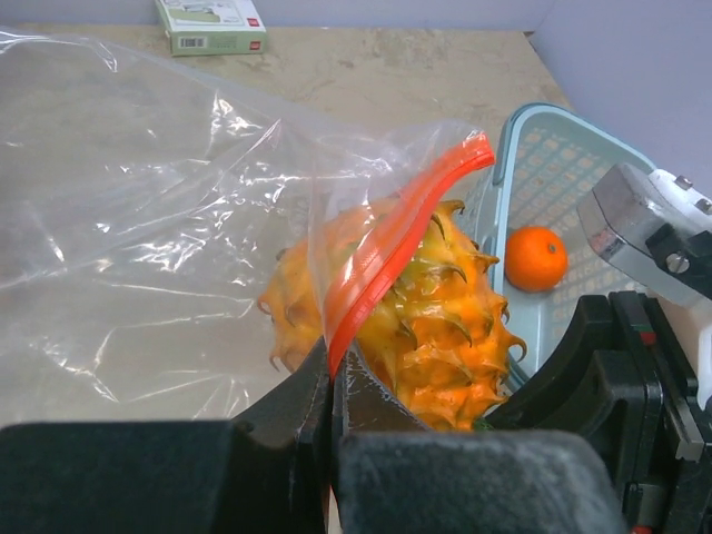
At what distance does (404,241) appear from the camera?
0.420 ft

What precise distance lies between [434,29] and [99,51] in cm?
49.0

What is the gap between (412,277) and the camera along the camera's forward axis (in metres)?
0.153

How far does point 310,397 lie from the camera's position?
0.293 feet

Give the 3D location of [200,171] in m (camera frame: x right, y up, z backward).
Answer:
(-0.164, 0.101, -0.438)

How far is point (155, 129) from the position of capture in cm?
44.6

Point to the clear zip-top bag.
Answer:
[145, 211]

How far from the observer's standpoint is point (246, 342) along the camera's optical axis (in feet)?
1.291

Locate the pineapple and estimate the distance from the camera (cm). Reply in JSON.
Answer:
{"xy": [427, 324], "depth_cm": 15.2}

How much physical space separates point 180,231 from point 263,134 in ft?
0.444

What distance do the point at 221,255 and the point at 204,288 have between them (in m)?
0.036

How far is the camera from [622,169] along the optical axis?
150 millimetres

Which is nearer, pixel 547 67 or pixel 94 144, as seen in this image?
pixel 94 144

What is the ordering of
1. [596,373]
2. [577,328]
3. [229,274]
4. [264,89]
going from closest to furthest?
[596,373] < [577,328] < [229,274] < [264,89]

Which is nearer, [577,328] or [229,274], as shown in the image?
[577,328]

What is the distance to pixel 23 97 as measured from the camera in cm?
41.3

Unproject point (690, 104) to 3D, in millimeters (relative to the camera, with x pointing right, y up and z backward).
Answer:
(487, 247, -633)

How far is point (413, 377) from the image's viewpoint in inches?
5.98

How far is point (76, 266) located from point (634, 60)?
823mm

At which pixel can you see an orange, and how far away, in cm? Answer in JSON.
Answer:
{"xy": [535, 257], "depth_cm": 48.1}
